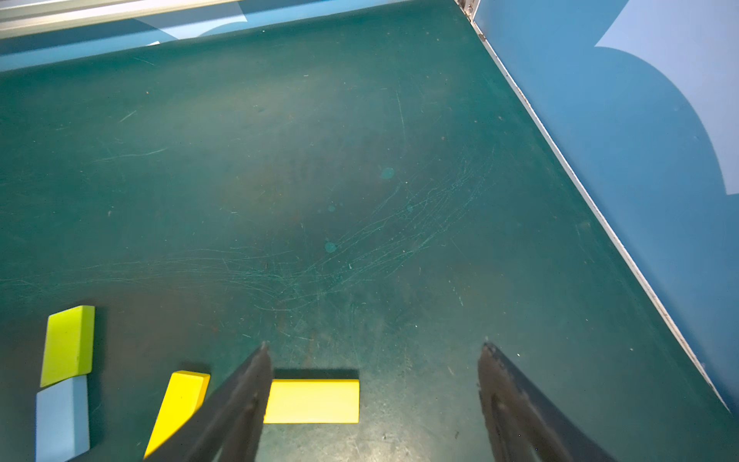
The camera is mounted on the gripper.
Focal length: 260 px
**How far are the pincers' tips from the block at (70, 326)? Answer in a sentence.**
The distance separating the block at (70, 326) from the fingertips is 339 millimeters.

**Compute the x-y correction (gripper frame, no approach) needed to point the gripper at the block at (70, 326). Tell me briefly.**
You'd move 296 millimeters to the left and 113 millimeters down.

